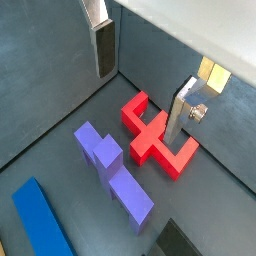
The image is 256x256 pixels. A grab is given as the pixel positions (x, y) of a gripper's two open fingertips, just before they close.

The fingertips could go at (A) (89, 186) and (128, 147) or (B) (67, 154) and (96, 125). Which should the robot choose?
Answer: A

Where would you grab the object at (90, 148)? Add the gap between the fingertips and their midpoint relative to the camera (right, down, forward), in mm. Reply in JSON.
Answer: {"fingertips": [[90, 171], [128, 157]], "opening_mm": 59, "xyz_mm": [-24, 40, 239]}

